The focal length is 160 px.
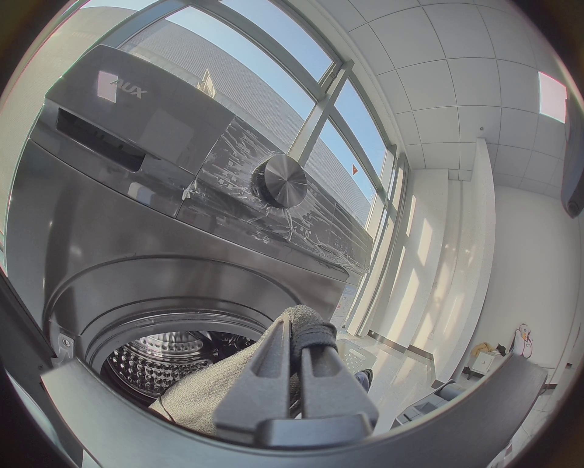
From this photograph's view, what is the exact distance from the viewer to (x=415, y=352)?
5.026 feet

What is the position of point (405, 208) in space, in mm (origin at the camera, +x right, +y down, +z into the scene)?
(1866, -413, 2226)

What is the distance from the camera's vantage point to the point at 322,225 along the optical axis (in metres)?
0.22

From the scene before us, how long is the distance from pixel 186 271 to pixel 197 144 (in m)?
0.12

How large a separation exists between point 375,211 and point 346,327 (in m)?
1.66

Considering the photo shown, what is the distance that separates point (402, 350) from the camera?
5.126 feet

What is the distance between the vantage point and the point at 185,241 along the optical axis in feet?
0.42

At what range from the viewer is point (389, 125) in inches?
69.29

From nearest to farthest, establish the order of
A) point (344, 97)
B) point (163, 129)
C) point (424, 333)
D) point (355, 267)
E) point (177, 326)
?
point (163, 129) < point (177, 326) < point (355, 267) < point (344, 97) < point (424, 333)

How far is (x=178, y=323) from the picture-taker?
0.13 meters

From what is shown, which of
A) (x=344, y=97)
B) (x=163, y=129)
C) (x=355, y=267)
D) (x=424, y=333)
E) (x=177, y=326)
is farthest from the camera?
(x=424, y=333)

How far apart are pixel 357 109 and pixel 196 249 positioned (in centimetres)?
210.7

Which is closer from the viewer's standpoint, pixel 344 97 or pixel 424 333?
pixel 344 97

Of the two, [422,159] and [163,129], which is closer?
[163,129]

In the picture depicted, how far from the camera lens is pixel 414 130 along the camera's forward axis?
1.62 metres

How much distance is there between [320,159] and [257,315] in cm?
132.7

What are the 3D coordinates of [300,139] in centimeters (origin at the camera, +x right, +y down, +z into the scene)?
(6.3, -69.4, 106.0)

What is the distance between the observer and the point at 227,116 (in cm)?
13.0

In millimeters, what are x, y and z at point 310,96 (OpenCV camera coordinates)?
(153, -1167, 1075)

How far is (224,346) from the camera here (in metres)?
0.47

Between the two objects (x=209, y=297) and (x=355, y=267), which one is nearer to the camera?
(x=209, y=297)

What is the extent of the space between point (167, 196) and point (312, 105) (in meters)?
1.51

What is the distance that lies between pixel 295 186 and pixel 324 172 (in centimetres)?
129.0
